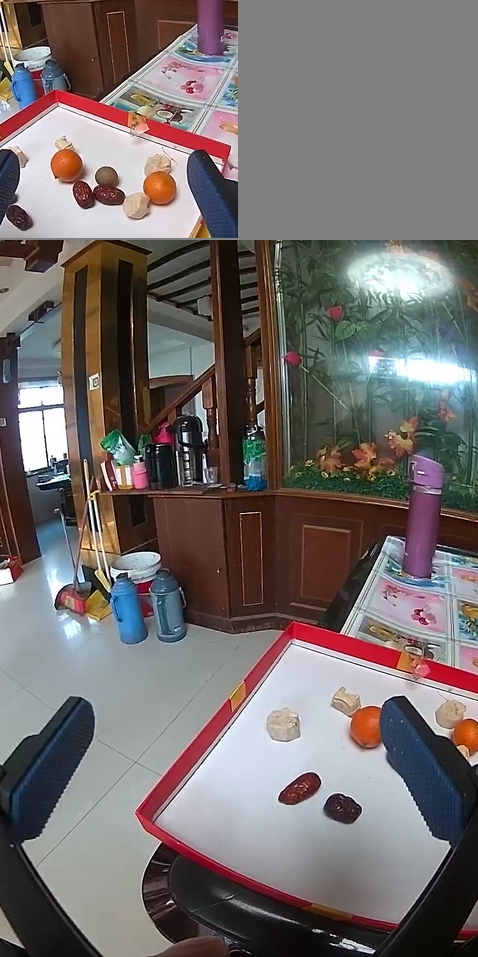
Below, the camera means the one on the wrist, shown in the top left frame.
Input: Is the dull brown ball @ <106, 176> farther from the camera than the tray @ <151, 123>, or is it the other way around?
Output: tray
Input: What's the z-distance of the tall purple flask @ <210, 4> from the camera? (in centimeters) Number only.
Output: 52.4
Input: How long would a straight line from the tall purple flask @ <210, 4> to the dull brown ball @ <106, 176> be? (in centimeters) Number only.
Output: 43.5
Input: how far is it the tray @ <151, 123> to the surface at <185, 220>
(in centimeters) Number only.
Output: 13.1
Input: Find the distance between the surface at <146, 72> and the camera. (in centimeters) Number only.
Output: 50.6
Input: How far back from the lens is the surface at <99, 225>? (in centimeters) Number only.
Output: 25.0
